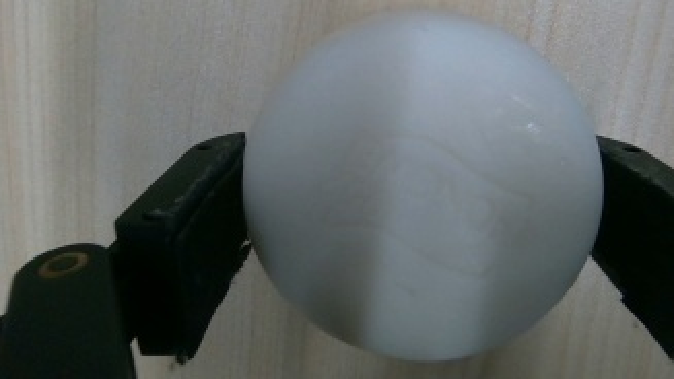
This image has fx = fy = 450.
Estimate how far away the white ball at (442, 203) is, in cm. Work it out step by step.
True size ≈ 5.6 cm
Opposite edges: (295, 71), (554, 304)
Size in the image = sqrt((554 - 295)^2 + (304 - 71)^2) = 348 px
Distance = focal length * true size / size in the image = 450 * 5.6 / 348 = 7.2 cm
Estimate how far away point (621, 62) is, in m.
0.10
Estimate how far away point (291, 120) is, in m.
0.07
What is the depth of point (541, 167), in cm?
6.8
